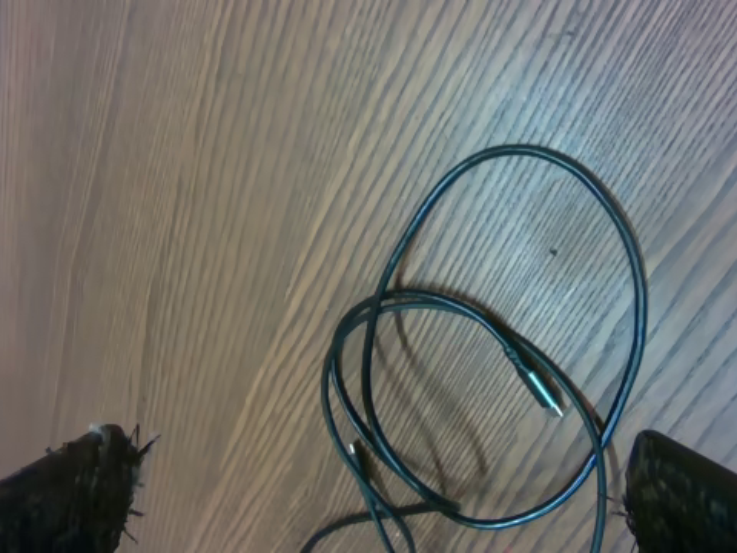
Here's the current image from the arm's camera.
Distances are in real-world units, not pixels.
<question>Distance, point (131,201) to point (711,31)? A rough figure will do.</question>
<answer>38 cm</answer>
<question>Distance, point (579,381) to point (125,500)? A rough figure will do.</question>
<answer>21 cm</answer>
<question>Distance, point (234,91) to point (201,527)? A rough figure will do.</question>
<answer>36 cm</answer>
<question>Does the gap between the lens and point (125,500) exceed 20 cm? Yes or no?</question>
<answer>No</answer>
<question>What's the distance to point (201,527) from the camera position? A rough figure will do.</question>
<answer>43 cm</answer>
